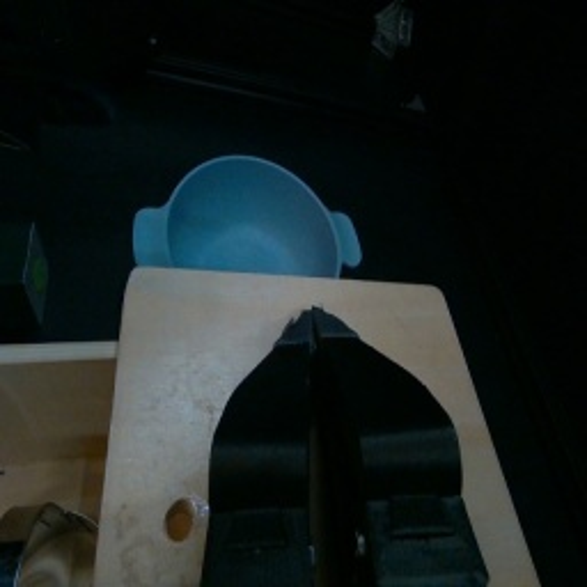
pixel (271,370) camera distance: 0.099 m
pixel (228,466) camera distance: 0.072 m
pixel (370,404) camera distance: 0.082 m
